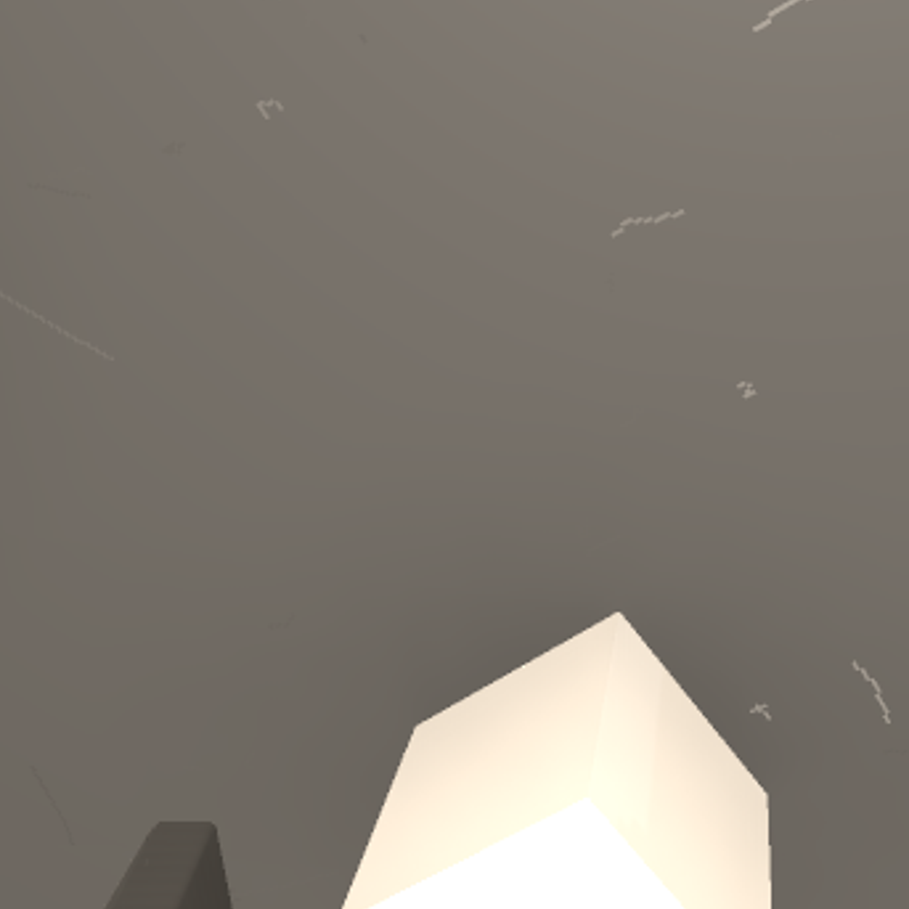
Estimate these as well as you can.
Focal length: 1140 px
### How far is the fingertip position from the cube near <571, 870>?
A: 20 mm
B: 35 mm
A

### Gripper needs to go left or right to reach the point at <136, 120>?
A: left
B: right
A

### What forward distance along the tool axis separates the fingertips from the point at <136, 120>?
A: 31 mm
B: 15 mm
A

